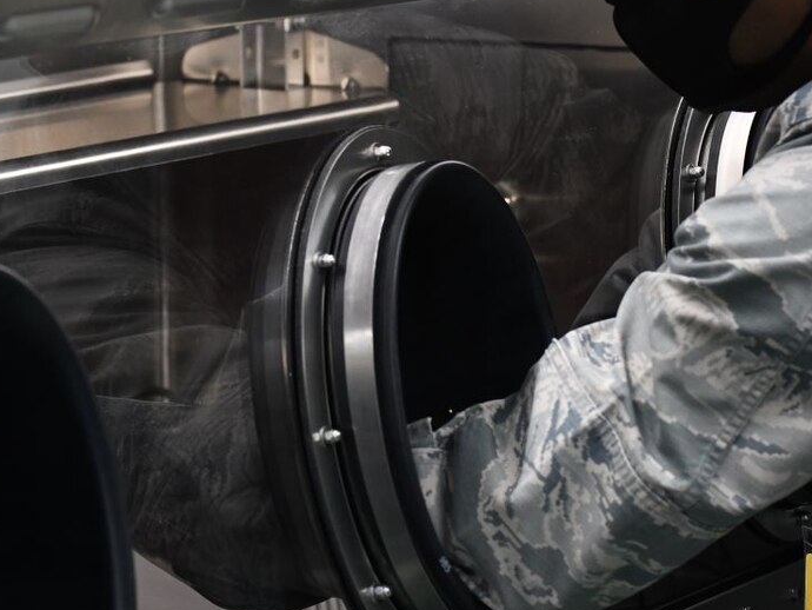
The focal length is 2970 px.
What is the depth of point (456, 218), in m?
2.40
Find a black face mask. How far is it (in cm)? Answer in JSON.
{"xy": [706, 38], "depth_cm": 223.9}
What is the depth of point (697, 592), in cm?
267.7
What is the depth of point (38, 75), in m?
2.03
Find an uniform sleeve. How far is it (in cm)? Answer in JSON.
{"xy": [734, 376], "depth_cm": 211.7}
